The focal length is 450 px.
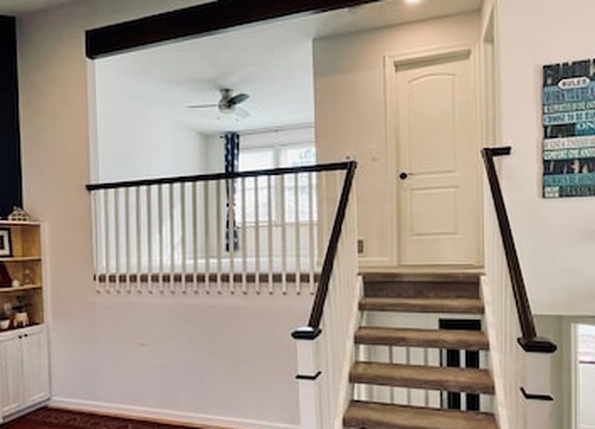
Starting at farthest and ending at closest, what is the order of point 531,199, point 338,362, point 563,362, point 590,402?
point 590,402, point 563,362, point 531,199, point 338,362

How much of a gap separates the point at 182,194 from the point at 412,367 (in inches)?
100

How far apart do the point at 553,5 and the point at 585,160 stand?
3.48 ft

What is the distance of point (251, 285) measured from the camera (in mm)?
3912

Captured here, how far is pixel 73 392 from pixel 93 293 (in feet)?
3.43

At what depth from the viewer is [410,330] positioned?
10.1ft

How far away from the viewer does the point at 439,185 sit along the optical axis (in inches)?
181

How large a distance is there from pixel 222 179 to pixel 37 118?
2.30 m

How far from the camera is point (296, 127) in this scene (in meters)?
8.26

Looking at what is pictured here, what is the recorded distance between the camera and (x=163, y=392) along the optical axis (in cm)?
401

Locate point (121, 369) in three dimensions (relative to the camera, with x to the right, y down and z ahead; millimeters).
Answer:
(-1729, 1528, 4164)

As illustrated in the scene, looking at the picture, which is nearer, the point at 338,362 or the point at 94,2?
the point at 338,362

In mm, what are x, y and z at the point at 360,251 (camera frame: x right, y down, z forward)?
(638, 415, 4699)

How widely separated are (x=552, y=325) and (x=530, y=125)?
1669mm

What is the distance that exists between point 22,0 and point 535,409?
530 cm

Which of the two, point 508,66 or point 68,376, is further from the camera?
point 68,376

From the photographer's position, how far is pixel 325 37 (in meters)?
4.98

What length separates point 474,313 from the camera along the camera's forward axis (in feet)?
10.2

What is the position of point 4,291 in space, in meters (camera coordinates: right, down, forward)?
(-2.93, 0.79, 4.26)

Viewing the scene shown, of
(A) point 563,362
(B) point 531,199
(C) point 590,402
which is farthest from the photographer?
(C) point 590,402

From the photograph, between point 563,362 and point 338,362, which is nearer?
point 338,362

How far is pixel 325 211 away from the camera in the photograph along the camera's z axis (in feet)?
13.2

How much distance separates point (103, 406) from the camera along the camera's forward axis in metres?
4.16
